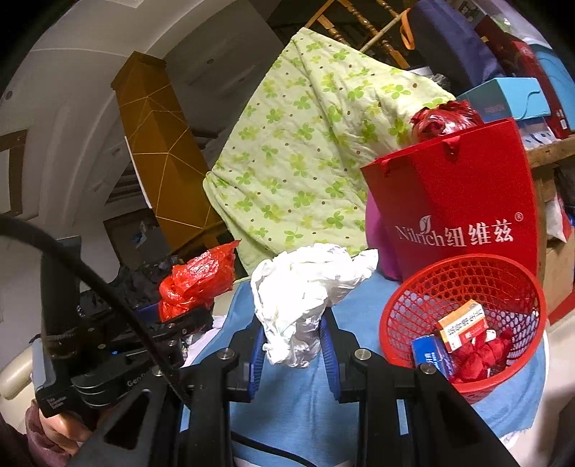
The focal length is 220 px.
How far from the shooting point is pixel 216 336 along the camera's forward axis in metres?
0.838

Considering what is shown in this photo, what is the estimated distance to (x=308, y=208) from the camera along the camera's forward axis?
1.202 meters

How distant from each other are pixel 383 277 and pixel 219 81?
11.514ft

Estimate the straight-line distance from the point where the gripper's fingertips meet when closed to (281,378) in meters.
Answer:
0.395

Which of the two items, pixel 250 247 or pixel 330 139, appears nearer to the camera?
pixel 330 139

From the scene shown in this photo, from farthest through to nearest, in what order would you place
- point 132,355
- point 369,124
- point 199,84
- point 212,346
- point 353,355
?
point 199,84
point 212,346
point 369,124
point 132,355
point 353,355

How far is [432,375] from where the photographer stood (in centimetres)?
6.1

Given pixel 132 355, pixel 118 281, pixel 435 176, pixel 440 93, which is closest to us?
pixel 132 355

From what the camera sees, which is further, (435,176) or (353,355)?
(435,176)

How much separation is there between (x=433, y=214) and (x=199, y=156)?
1604 mm

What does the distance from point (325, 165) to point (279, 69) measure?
73.4 centimetres

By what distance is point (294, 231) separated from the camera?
47.54 inches

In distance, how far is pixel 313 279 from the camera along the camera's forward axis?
0.389ft

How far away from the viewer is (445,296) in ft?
1.014

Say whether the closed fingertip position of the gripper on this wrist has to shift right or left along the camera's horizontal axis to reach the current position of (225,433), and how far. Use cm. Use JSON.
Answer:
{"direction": "left", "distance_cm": 2.0}

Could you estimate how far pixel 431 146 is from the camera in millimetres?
236

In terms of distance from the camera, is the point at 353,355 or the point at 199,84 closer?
the point at 353,355

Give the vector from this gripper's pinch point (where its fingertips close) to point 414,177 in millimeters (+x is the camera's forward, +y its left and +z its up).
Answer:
(160, -190, 153)

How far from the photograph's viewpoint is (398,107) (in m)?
0.521

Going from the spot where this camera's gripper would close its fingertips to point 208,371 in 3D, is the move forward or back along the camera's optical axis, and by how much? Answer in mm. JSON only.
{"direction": "back", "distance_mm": 60}

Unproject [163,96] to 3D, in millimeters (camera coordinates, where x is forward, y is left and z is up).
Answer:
(1210, 1027, 1264)

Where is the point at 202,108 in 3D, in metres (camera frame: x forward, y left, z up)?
(2.856, 1.469, 2.398)

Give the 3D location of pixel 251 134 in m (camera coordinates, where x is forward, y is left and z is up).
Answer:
(1.214, 0.250, 0.737)

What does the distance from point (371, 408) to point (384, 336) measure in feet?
0.737

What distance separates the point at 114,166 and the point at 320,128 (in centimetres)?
334.0

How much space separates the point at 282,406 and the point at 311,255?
0.376m

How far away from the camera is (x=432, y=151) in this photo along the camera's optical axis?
238 mm
